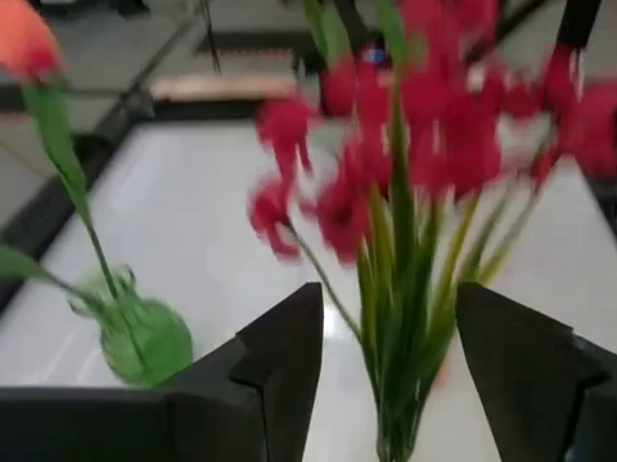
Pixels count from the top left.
The spot at pixel x=573, y=227 has a depth from the camera of 49 cm.
Looking through the camera, the spot at pixel x=604, y=57 is about 236 cm away.
In camera coordinates, the spot at pixel x=260, y=146 has a depth of 70 cm.
The distance separating the spot at pixel x=604, y=57 and the spot at pixel x=9, y=167 is roughly 343 cm.
Relative to the camera, the spot at pixel x=9, y=167 sits at a depth of 231 cm.
The camera is separated from the spot at pixel x=129, y=181 by 67 cm.
Taking depth into account, the spot at pixel x=573, y=227 and the spot at pixel x=129, y=181 are 64 cm apart.
The spot at pixel x=63, y=194 has a depth from the camera of 65 cm.
